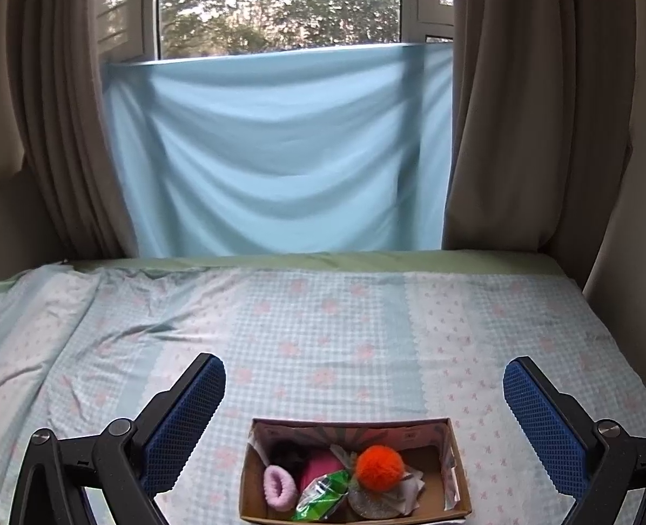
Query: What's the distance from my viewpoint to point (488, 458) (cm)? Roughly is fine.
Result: 46
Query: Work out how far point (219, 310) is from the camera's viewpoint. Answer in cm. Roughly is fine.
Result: 84
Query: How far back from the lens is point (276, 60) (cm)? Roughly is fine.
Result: 90
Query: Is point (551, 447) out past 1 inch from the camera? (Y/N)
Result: Y.
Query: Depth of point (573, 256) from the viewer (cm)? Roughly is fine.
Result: 90
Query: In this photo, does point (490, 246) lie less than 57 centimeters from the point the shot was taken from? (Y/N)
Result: N.
